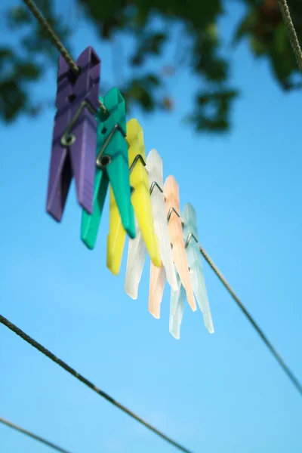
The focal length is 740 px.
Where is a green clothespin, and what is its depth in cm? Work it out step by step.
Position in the image: (109, 168)
Endpoints: (91, 248), (115, 88)
Span in the image = √((115 − 91)² + (248 − 88)²) = 162 px
Physical span ≈ 7.1 cm
Distance = focal length × physical span / span in the image = 740 × 7.1 / 162 = 32.4 cm
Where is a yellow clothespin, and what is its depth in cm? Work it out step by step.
Position in the image: (136, 201)
Endpoints: (116, 274), (139, 123)
Span in the image = √((139 − 116)² + (274 − 123)²) = 153 px
Physical span ≈ 7.1 cm
Distance = focal length × physical span / span in the image = 740 × 7.1 / 153 = 34.3 cm
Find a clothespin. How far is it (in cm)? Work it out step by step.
Position in the image: (75, 134)
Endpoints: (60, 220), (88, 47)
Span in the image = √((88 − 60)² + (220 − 47)²) = 175 px
Physical span ≈ 7.3 cm
Distance = focal length × physical span / span in the image = 740 × 7.3 / 175 = 30.9 cm
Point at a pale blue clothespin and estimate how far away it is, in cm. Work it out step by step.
Position in the image: (193, 274)
Endpoints: (178, 337), (192, 206)
Span in the image = √((192 − 178)² + (337 − 206)²) = 132 px
Physical span ≈ 7.5 cm
Distance = focal length × physical span / span in the image = 740 × 7.5 / 132 = 42.0 cm
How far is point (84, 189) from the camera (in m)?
0.28
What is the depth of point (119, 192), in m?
0.31
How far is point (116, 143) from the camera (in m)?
0.33
